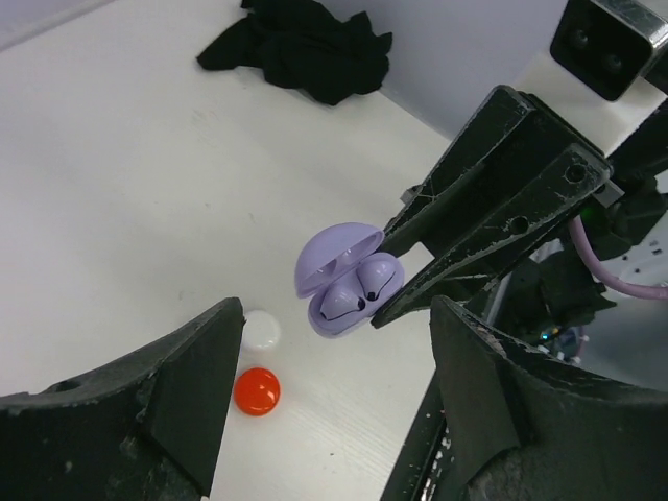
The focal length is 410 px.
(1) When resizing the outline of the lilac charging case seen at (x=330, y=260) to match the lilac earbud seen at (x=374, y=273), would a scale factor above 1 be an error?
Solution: Yes.
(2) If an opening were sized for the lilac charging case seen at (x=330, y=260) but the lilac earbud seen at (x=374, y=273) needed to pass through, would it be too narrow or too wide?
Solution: Too wide.
